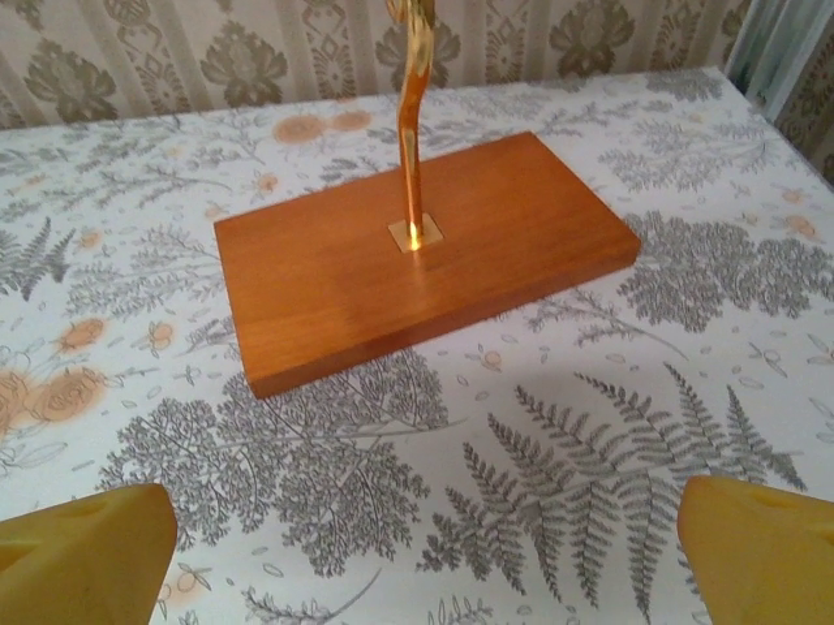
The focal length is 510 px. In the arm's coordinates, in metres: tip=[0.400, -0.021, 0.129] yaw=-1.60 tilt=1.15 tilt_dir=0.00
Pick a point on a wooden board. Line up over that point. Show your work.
Wooden board: pixel (495, 249)
Going straight down, the gripper lands at: (445, 623)
Gap right in the image ~ 0.035 m
Gap up in the image ~ 0.169 m
Image right, in the arm's axes = (cos(yaw), sin(yaw)) = (cos(-1.60), sin(-1.60)) = (-0.029, -1.000)
Image up, in the arm's axes = (-sin(yaw), cos(yaw)) = (1.000, -0.029)
Move = gap right * image right + gap up * image up = 0.035 * (-0.029, -1.000) + 0.169 * (1.000, -0.029) = (0.168, -0.040) m
Target = tip + move = (0.400, -0.021) + (0.168, -0.040) = (0.568, -0.061) m
Distance to move = sqrt(0.168**2 + (-0.040)**2) = 0.173 m
Already lined up (within 0.02 m)? 0.173 >= 0.02, so no
